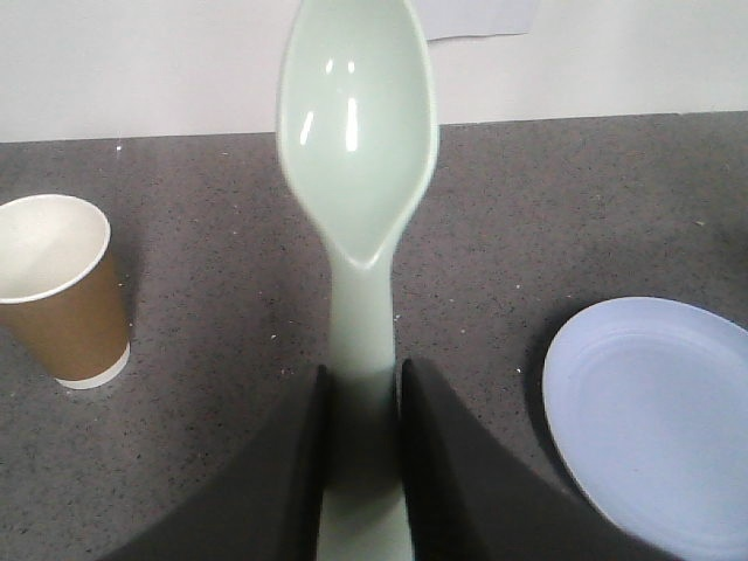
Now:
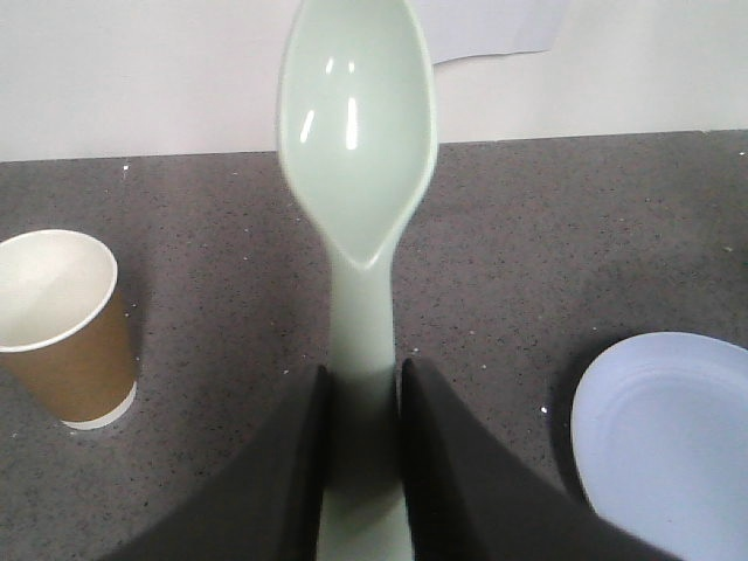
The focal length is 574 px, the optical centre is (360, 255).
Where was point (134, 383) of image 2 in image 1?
[128, 346]
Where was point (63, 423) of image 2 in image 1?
[59, 383]
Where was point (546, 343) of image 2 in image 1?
[522, 309]
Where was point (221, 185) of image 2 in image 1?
[211, 164]
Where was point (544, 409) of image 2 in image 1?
[518, 369]
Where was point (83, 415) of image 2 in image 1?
[78, 374]
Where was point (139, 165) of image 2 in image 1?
[132, 146]
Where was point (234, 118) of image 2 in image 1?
[223, 100]
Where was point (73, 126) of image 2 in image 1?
[67, 107]
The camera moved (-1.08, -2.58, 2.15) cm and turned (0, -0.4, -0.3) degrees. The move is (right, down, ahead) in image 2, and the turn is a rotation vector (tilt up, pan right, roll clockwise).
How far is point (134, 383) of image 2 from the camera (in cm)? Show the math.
In image 1: (128, 346)
Lens distortion: small
Corrected for the turn = (128, 346) rotated by (0, 0.4, 0.3) degrees = (132, 345)
Parallax in y = 345 - 383 = -38 px
Pixels from centre = 345 - 255 = 90 px
Depth = (focal length * move down - pixels from centre * move ahead) / parallax = (574 * (-2.58) - 90 * 2.15) / (-38) = (-1480.92 - 193.5) / (-38) = -1674.42 / (-38) = 44.1 cm
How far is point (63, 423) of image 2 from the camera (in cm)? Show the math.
In image 1: (59, 383)
Lens distortion: small
Corrected for the turn = (59, 383) rotated by (0, 0.4, 0.3) degrees = (63, 381)
Parallax in y = 381 - 423 = -42 px
Pixels from centre = 381 - 255 = 126 px
Depth = (focal length * move down - pixels from centre * move ahead) / parallax = (574 * (-2.58) - 126 * 2.15) / (-42) = (-1480.92 - 270.9) / (-42) = -1751.82 / (-42) = 41.7 cm
